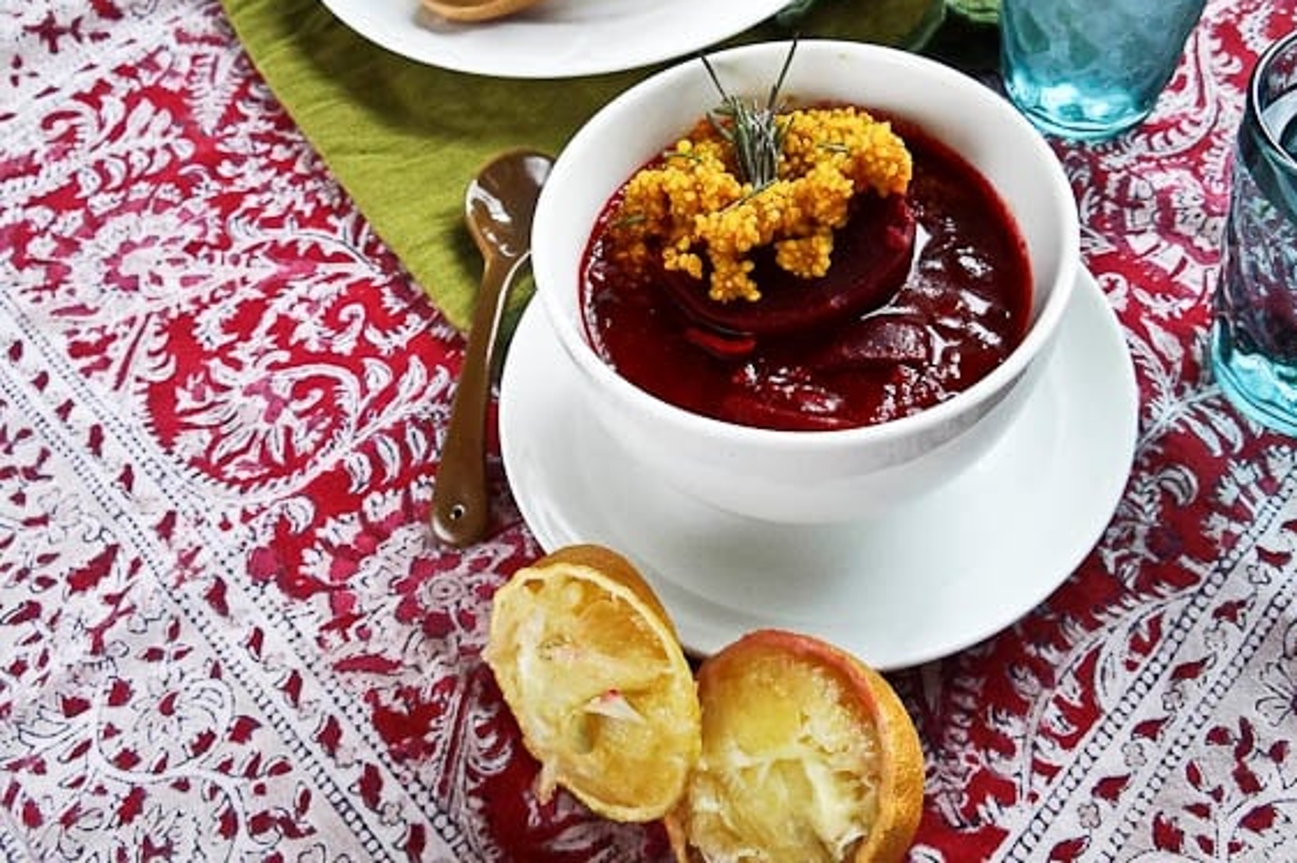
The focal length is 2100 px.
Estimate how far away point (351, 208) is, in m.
0.641
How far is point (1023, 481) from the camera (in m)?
0.540
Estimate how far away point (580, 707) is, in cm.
49.0
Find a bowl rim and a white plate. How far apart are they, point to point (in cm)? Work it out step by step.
Bowl rim: pixel (864, 432), depth ~ 48.9 cm
White plate: pixel (852, 561), depth ~ 52.8 cm
Gap in the image plane ~ 3.5 cm
Depth gap = 52.8 - 48.9 = 3.9 cm
Total distance = sqrt(gap in the image plane**2 + depth gap**2) = sqrt(3.5**2 + 3.9**2) = 5.2 cm
